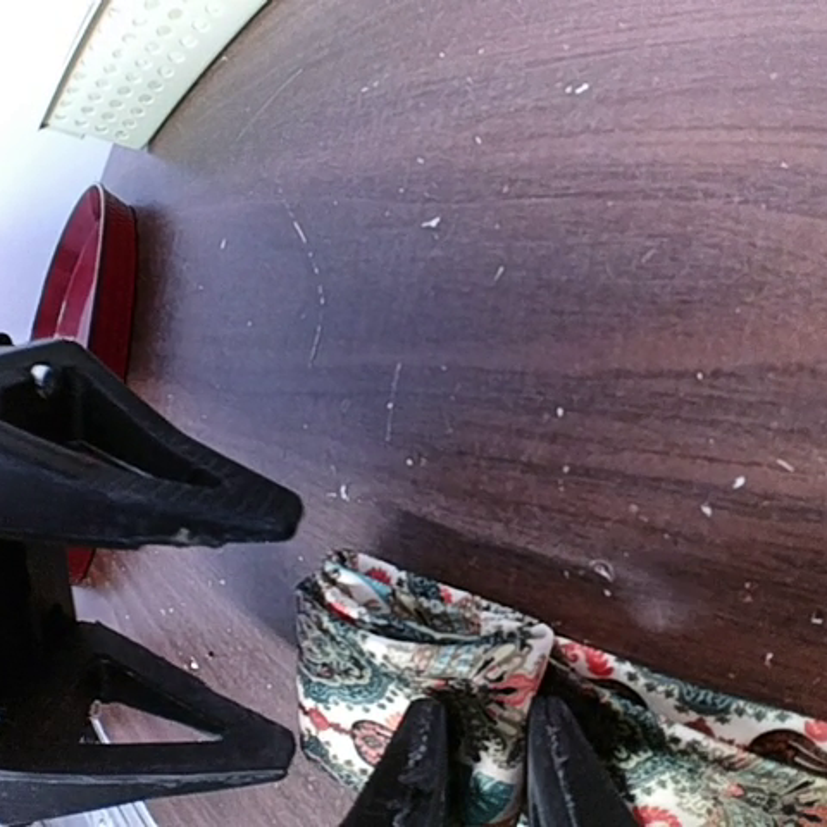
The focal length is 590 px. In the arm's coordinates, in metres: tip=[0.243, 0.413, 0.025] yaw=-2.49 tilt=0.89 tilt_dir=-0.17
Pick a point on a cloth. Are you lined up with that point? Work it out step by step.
Cloth: pixel (390, 636)
Spot straight below the gripper: (486, 724)
Offset right in the picture ≈ -0.010 m
Offset up in the picture ≈ 0.016 m
Picture right, in the arm's axes = (cos(yaw), sin(yaw)) = (cos(-2.49), sin(-2.49)) = (-0.795, -0.606)
Picture up, in the arm's axes = (-sin(yaw), cos(yaw)) = (0.606, -0.795)
Move = offset right * picture right + offset up * picture up = -0.010 * (-0.795, -0.606) + 0.016 * (0.606, -0.795) = (0.018, -0.007) m
New position = tip + move = (0.243, 0.413) + (0.018, -0.007) = (0.261, 0.406) m
Length of the move = sqrt(0.018^2 + (-0.007)^2) = 0.019 m
Lined up (within 0.02 m)? 0.019 < 0.02, so yes
